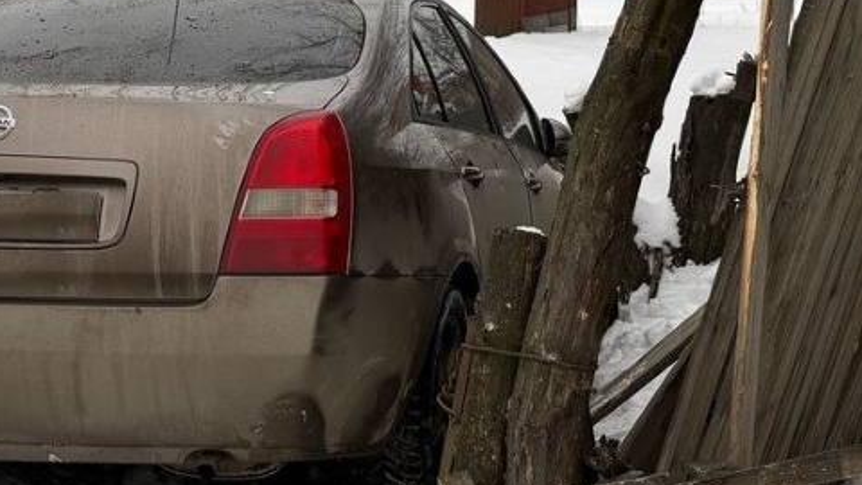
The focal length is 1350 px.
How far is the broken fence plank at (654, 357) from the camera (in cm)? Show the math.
Opposite edges: (590, 412), (701, 322)
True span ≈ 33.5 cm
Span in pixels = √((701 - 590)² + (412 - 322)²) = 143 px
Distance = focal length · true span / span in pixels = 1350 · 33.5 / 143 = 316.3 cm
